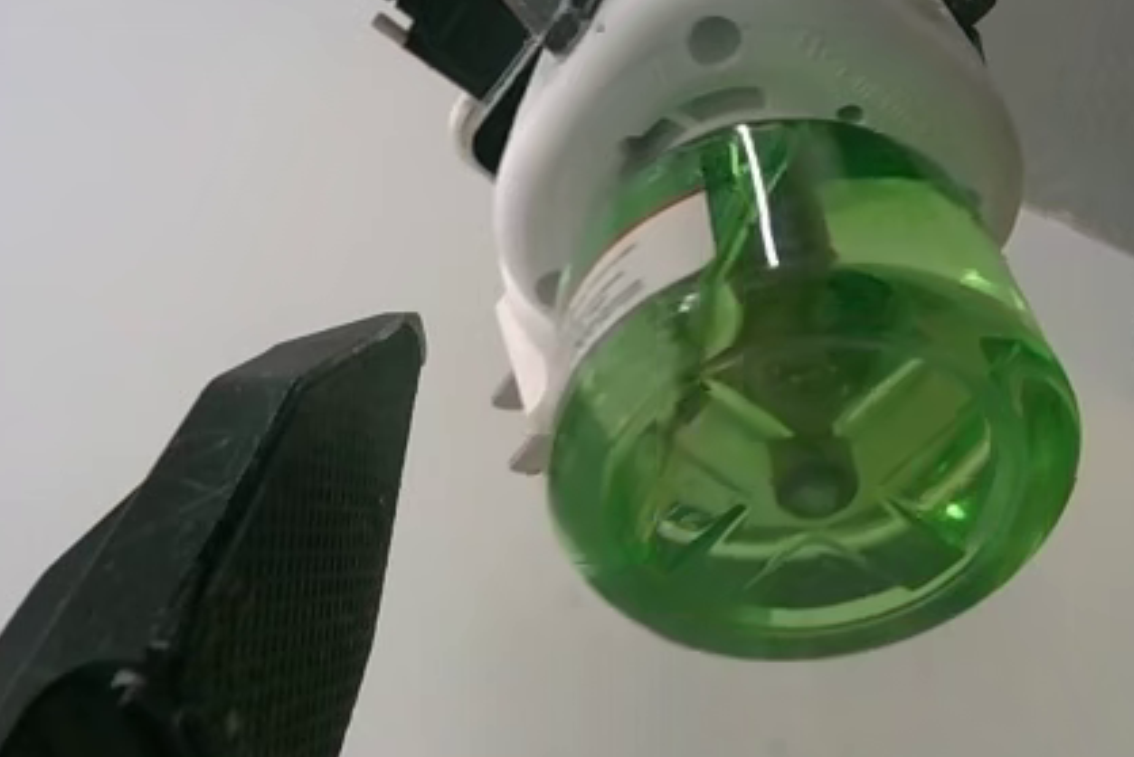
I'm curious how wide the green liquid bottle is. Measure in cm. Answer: 4.5cm
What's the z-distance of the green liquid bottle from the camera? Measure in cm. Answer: 9.7cm
